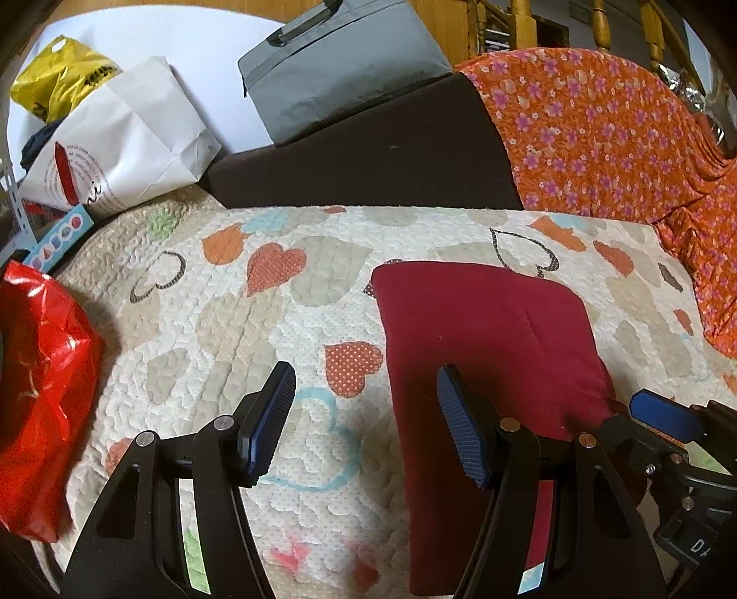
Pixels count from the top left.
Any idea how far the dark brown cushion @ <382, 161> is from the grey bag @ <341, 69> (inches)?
7.5
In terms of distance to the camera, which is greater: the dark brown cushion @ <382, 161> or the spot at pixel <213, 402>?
dark brown cushion @ <382, 161>
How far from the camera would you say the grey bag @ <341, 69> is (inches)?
14.3
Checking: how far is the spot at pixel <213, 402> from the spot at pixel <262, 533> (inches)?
5.3
